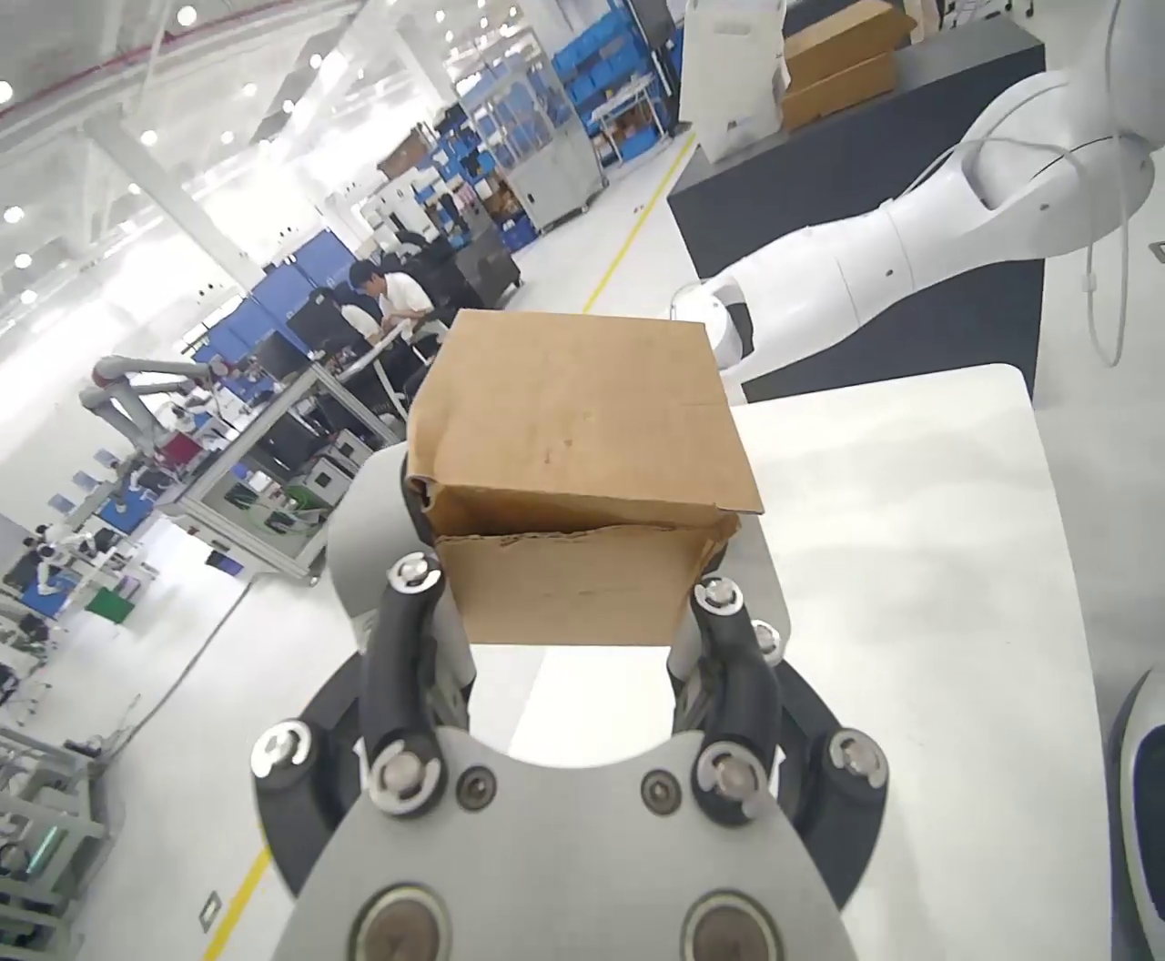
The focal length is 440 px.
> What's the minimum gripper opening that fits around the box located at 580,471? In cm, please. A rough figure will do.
8 cm.
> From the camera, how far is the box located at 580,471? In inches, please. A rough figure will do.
4 in.
